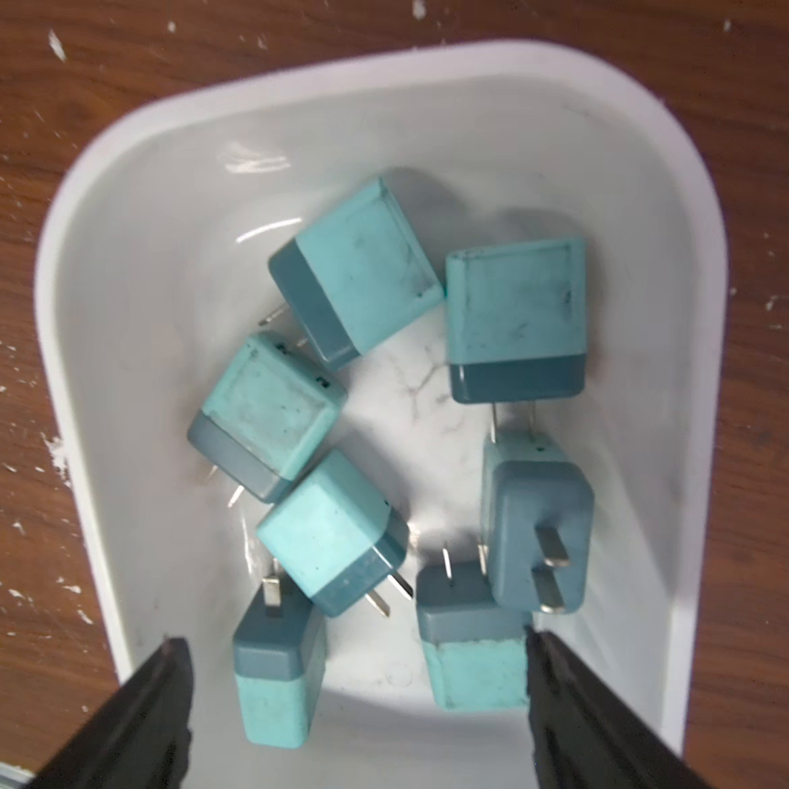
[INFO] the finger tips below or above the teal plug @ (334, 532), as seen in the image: below
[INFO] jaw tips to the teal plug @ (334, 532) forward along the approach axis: 6.6 cm
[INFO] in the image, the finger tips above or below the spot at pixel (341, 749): above
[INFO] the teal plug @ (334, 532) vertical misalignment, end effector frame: 2.4 cm down
